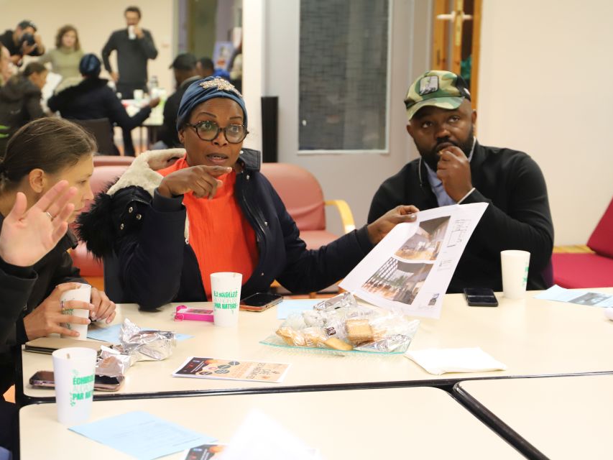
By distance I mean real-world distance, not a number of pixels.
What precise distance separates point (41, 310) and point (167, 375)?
382 millimetres

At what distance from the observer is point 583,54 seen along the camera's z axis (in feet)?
15.6

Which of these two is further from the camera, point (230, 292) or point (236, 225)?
point (236, 225)

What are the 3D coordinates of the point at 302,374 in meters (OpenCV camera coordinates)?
(-0.01, 0.27, 1.29)

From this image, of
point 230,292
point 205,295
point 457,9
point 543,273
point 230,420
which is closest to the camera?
point 230,420

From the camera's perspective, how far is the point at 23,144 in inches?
65.6

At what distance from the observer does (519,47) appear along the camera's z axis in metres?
4.70

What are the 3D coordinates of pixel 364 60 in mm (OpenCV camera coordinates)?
(465, -1359, 5533)

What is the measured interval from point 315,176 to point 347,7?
1.35 metres

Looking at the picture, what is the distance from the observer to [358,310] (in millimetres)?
1541

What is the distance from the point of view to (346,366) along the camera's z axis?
1339 millimetres

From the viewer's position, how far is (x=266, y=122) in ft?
17.5

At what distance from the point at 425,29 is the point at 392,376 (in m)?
4.66

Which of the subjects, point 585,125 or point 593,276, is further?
point 585,125

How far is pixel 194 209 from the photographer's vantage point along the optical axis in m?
2.06

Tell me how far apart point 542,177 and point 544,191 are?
0.05 metres

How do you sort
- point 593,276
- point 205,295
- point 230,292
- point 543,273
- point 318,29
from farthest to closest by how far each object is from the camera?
point 318,29
point 593,276
point 543,273
point 205,295
point 230,292

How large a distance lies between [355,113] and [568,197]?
1766 millimetres

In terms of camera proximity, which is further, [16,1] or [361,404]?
[16,1]

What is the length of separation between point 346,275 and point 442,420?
982 mm

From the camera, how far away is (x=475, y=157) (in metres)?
2.40

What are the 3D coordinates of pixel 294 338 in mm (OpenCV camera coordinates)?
(-26, 227, 1450)

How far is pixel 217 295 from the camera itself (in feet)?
5.23
